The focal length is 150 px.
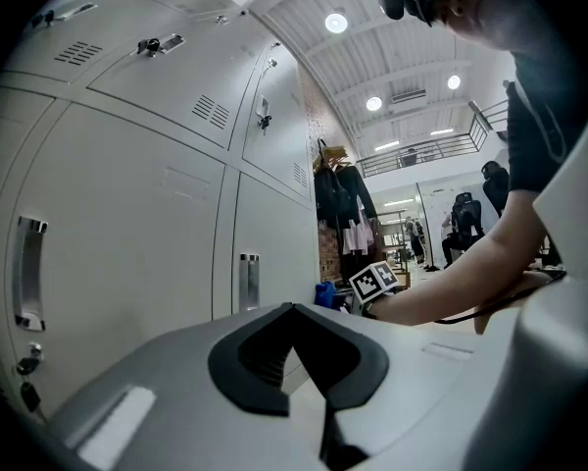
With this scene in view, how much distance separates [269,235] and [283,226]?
5.8 cm

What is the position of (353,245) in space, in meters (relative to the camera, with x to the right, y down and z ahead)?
(0.598, 0.104, 1.431)

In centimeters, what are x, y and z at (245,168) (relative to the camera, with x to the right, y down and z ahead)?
(-10.3, -14.3, 28.9)

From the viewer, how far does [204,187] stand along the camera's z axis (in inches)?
8.34

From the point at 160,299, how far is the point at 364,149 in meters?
6.506

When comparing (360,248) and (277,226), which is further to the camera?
(360,248)

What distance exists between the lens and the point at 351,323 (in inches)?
2.21

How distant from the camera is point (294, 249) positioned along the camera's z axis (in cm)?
39.1

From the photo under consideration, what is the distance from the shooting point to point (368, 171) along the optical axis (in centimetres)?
397.0

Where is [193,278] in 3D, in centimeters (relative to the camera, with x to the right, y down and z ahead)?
(-14.2, 6.1, 18.2)

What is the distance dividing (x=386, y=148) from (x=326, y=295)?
19.746 feet

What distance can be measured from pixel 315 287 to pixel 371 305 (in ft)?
0.690

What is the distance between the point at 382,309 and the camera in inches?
9.65

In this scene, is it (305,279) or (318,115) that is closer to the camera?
(305,279)

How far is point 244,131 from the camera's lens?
11.62 inches

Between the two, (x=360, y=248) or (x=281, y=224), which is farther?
(x=360, y=248)

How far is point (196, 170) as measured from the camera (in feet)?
0.662

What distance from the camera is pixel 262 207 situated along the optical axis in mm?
317

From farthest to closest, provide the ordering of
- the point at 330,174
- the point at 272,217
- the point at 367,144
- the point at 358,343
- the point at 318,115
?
the point at 367,144 > the point at 318,115 > the point at 330,174 > the point at 272,217 > the point at 358,343

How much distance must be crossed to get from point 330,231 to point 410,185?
3.587 meters

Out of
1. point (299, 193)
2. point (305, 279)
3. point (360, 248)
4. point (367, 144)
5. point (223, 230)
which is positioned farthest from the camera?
point (367, 144)

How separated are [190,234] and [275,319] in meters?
0.190

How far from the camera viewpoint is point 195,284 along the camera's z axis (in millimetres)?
183
